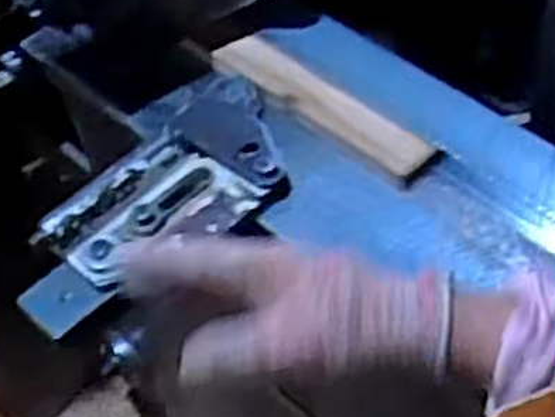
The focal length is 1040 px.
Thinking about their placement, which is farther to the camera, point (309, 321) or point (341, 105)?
point (341, 105)

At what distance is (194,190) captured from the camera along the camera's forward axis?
0.84m

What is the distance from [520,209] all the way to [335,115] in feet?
0.57

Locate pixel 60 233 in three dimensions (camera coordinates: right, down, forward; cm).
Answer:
(-17.0, 2.0, 81.0)

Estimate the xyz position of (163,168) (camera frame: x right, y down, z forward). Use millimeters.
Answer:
(-93, -32, 848)

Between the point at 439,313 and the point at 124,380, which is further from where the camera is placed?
the point at 124,380

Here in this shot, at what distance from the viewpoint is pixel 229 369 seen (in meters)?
0.52

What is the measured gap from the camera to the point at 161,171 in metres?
0.85

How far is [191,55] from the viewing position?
93.2 centimetres

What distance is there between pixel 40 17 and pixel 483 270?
0.51 metres

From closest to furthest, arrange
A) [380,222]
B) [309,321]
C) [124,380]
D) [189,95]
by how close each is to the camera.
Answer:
1. [309,321]
2. [380,222]
3. [189,95]
4. [124,380]

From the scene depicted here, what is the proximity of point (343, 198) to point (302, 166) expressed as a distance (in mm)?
43

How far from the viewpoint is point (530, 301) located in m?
0.54

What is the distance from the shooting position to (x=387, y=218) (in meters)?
0.83

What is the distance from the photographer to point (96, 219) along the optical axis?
2.684ft

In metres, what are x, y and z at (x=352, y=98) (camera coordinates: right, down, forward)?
(0.064, -0.094, 0.891)

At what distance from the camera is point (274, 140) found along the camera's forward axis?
2.825 ft

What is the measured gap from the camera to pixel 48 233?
811 mm

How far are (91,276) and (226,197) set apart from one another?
0.413 ft

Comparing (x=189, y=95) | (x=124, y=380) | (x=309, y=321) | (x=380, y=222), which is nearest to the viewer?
(x=309, y=321)

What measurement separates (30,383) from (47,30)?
67.1 centimetres

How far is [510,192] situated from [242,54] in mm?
273
